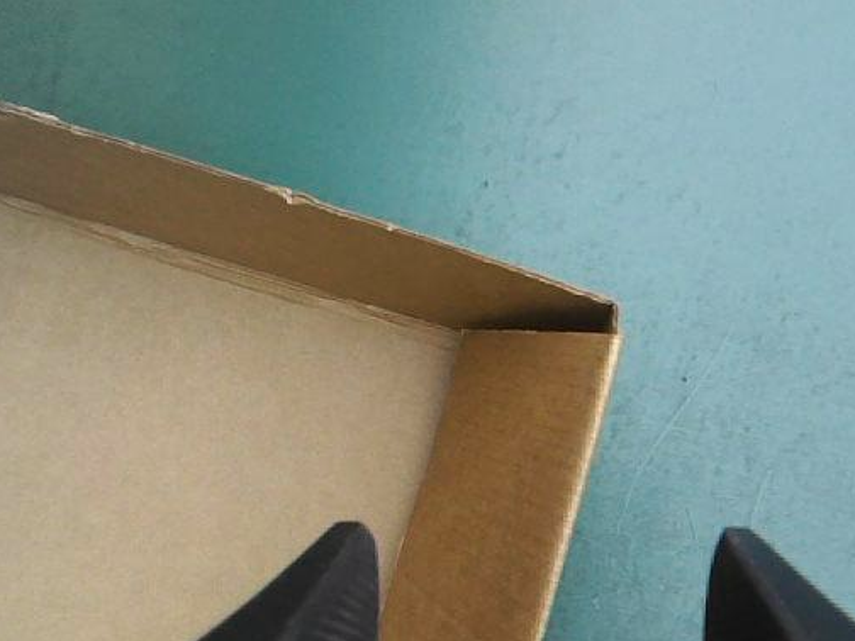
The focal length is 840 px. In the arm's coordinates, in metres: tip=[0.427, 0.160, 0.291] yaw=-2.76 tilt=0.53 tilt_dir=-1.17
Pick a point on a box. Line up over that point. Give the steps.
Box: pixel (240, 365)
Going straight down, the gripper lands at: (539, 536)
Gap right in the image ≈ -0.114 m
Gap up in the image ≈ 0.062 m
Image right, in the arm's axes = (cos(yaw), sin(yaw)) = (cos(-2.76), sin(-2.76)) = (-0.928, -0.372)
Image up, in the arm's axes = (-sin(yaw), cos(yaw)) = (0.372, -0.928)
Move = gap right · image right + gap up · image up = -0.114 · (-0.928, -0.372) + 0.062 · (0.372, -0.928) = (0.129, -0.015) m
New position = tip + move = (0.427, 0.160) + (0.129, -0.015) = (0.556, 0.145) m
Distance to move = √(0.129² + (-0.015)²) = 0.130 m
Lined up to begin with (within 0.02 m)? 0.130 ≥ 0.02, so no
